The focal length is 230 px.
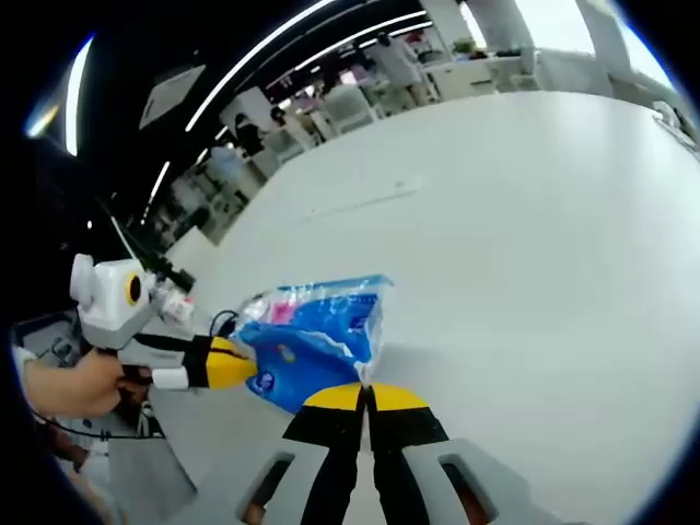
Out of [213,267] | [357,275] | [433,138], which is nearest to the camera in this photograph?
[357,275]

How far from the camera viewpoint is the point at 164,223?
3.469 meters

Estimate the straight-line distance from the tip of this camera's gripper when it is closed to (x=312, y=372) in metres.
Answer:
0.047

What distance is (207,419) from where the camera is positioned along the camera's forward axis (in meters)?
0.256

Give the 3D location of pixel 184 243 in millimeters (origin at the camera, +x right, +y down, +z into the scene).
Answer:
(-1498, -251, 1536)

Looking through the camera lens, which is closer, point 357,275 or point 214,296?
point 357,275

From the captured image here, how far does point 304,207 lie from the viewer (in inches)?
20.76

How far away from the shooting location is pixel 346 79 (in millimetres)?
2232

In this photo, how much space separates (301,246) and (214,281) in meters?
0.335

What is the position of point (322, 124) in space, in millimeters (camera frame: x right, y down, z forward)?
(-586, -2262, 2959)

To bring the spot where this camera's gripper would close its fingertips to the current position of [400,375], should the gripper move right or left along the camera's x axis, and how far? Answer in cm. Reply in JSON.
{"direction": "right", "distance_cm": 2.5}

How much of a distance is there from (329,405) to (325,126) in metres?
3.742

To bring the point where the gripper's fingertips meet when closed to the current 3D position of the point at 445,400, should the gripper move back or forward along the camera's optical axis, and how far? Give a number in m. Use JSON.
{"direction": "forward", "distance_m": 0.031}

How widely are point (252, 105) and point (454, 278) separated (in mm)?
4931

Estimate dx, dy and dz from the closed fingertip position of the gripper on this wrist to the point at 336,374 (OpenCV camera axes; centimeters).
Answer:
(-2.6, 0.6, 0.2)

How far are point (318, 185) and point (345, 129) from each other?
2.096 metres

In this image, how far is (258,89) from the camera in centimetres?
305.0

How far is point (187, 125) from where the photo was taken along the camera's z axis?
3055 mm

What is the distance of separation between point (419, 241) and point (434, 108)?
0.677m

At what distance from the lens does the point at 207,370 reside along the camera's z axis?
142 mm

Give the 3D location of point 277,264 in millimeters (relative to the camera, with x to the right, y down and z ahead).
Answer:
(-159, -16, 421)

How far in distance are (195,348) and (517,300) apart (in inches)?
11.61

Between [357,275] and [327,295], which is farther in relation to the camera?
[357,275]

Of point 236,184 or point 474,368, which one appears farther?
point 236,184

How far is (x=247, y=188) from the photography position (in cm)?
324.9

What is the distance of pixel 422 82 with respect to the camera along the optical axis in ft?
6.111

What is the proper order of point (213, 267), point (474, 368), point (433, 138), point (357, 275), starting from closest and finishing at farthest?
1. point (474, 368)
2. point (357, 275)
3. point (433, 138)
4. point (213, 267)
